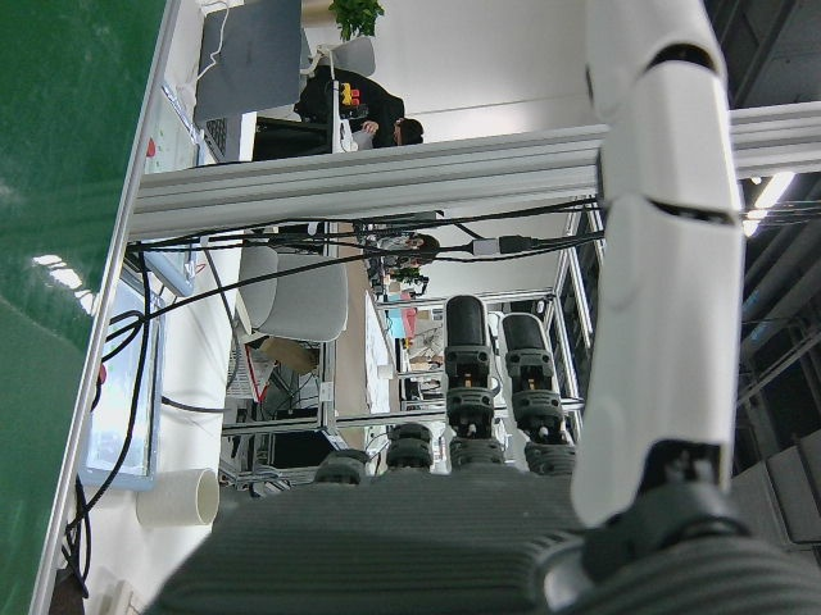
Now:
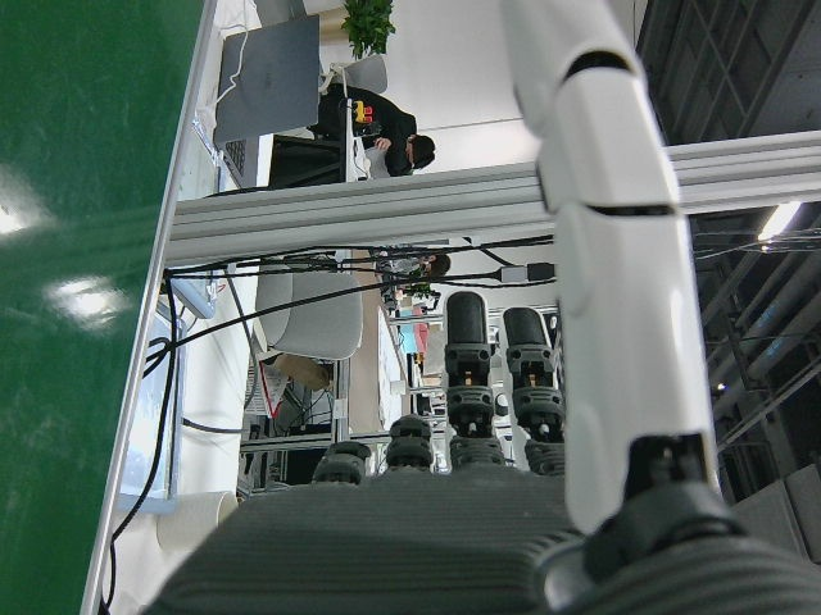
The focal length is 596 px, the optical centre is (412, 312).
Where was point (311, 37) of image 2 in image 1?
[292, 16]
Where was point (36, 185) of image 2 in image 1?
out of view
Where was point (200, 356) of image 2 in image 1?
[180, 335]
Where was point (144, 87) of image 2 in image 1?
[106, 53]
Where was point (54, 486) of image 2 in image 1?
[10, 444]
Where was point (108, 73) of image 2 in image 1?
[67, 36]
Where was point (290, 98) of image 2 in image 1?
[271, 76]
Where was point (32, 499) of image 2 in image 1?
out of view
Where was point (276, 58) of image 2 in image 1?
[257, 35]
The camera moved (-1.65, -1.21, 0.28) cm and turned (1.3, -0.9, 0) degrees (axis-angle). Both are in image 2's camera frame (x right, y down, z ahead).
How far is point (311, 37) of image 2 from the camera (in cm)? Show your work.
In image 1: (292, 16)
Lens distortion: small
Corrected for the turn = (292, 16) rotated by (-1.3, 0.9, 0) degrees = (303, 34)
Disparity in x = 303 - 311 = -8 px, too small to triangulate
Depth ~ 125.6 cm
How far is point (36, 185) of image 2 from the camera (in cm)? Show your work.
In image 1: out of view, so can't triangulate
Depth ~ 27.5 cm
